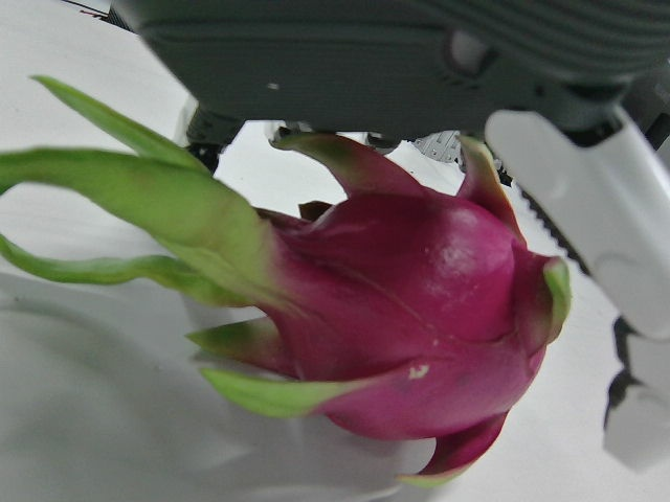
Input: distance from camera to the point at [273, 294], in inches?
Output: Looks like 5.4 inches.
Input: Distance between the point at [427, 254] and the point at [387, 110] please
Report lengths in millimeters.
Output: Looks like 61 millimeters.
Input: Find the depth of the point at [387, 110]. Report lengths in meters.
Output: That's 0.091 meters.
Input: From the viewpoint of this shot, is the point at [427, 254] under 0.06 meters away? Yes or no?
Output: No.
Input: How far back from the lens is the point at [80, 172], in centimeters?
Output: That's 9.8 centimeters.
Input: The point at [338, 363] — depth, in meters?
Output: 0.143 meters.
